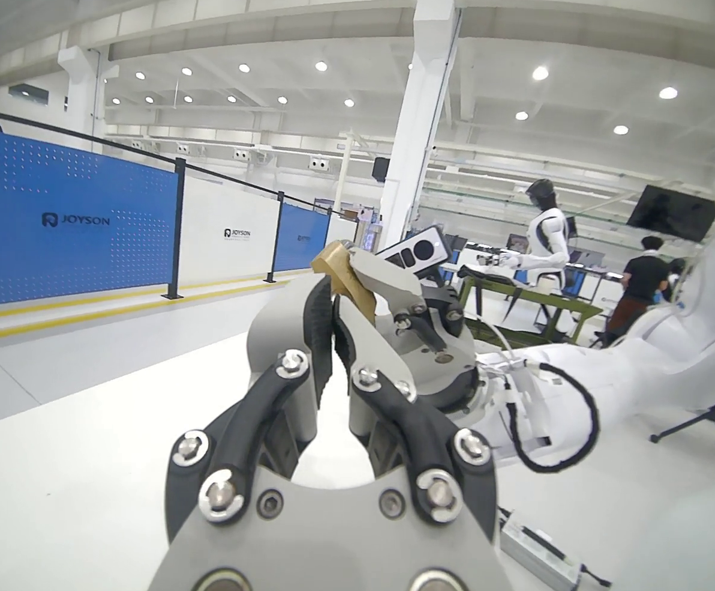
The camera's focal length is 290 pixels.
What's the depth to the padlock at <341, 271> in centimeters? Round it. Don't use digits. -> Fourteen centimetres
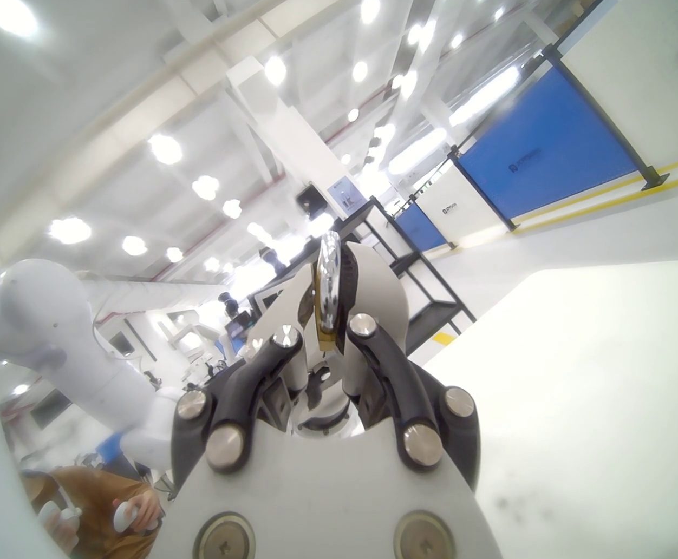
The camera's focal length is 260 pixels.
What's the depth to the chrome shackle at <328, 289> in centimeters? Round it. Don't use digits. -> Eleven centimetres
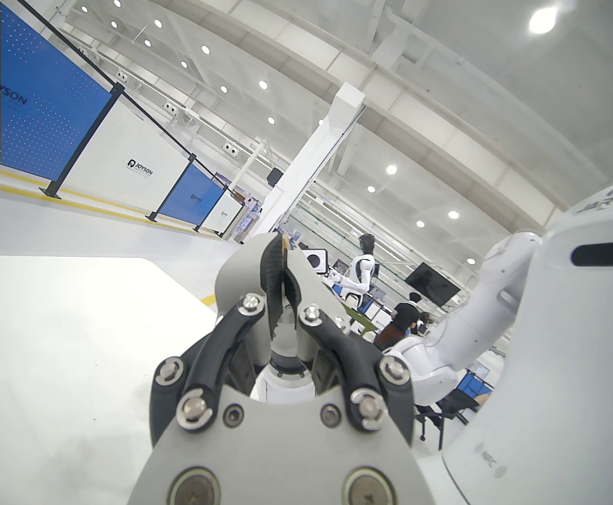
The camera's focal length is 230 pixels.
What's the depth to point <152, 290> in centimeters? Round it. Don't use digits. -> Fifty-seven centimetres
